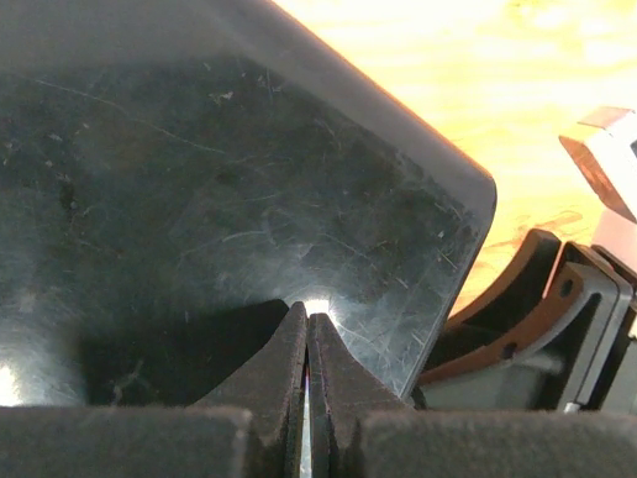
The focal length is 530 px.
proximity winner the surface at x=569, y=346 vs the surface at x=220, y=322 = surface at x=220, y=322
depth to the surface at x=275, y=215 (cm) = 15.2
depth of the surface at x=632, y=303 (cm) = 19.2
